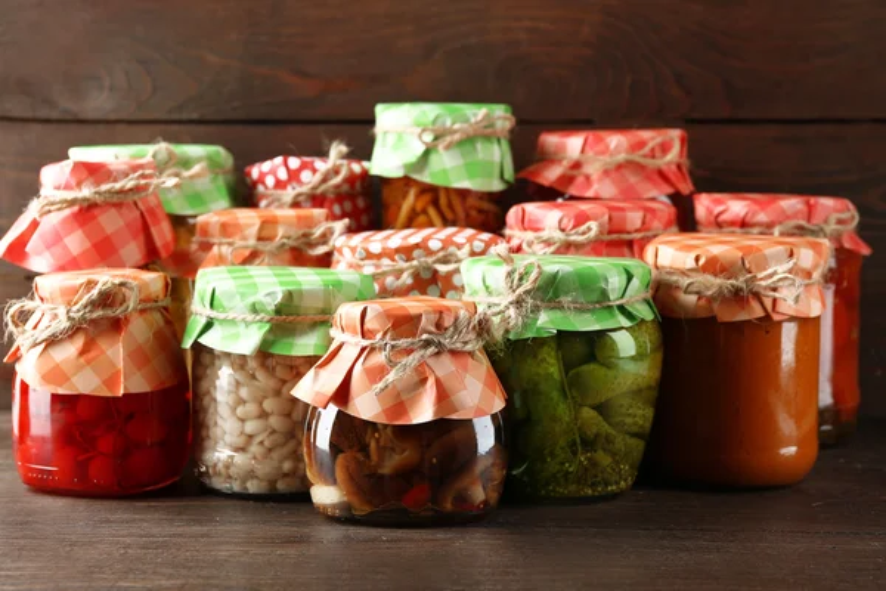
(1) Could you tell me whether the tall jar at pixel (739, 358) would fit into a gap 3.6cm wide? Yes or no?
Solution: no
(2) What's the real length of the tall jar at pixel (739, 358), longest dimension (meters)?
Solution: 0.132m
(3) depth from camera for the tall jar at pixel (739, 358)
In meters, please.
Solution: 0.959m
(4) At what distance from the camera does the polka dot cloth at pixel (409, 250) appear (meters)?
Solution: 1.010m
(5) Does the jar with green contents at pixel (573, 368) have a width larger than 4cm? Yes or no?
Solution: yes
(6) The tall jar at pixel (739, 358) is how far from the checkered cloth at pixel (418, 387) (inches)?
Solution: 7.4in
